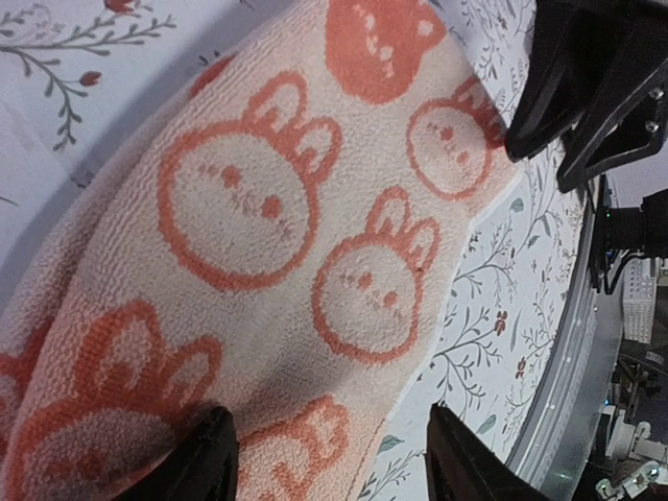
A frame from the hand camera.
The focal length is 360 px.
Prompt: Range to the point at (461, 281)?
Response: 18.2 centimetres

Prompt: quick q: the point at (262, 269) farther from cam than the point at (565, 121)? True or false?
Response: false

Prompt: Which one is farther, camera-wise: the point at (304, 399) or the point at (184, 348)?
Response: the point at (304, 399)

Prompt: What's the distance to the point at (532, 375) from the camera position?
Response: 25.7 centimetres

